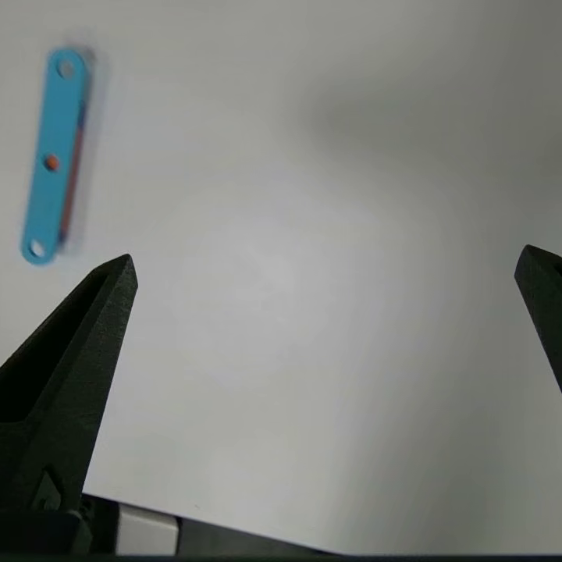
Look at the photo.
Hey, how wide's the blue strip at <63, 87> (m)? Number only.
0.02
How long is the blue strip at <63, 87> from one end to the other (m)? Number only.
0.12
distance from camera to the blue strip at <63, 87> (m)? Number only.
0.27
